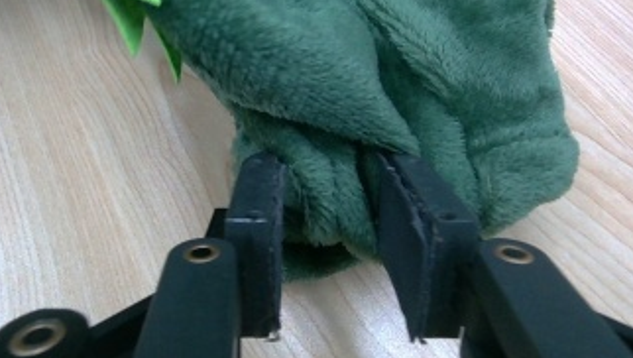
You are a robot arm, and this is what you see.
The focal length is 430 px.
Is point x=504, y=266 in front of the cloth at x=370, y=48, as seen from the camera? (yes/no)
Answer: Yes
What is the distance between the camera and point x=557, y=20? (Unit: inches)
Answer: 7.8
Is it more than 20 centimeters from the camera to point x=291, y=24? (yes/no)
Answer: No
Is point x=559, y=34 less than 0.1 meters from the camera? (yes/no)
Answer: No
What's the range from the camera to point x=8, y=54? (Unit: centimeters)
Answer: 17.2
